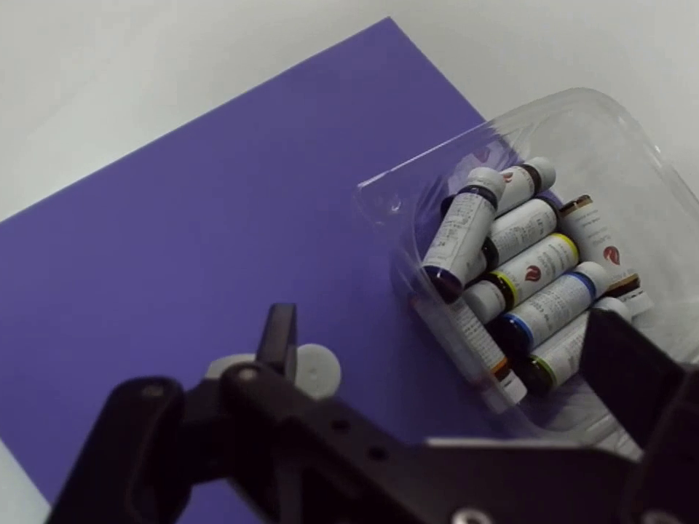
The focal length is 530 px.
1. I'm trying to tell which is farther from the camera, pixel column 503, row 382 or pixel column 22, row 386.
pixel column 503, row 382
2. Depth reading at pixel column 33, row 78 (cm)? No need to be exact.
28 cm
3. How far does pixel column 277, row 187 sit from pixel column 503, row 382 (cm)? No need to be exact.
16 cm
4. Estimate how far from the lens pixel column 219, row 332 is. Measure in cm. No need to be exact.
27 cm
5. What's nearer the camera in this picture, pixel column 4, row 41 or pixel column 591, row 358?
pixel column 591, row 358
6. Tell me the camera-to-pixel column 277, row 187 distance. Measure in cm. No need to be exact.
30 cm
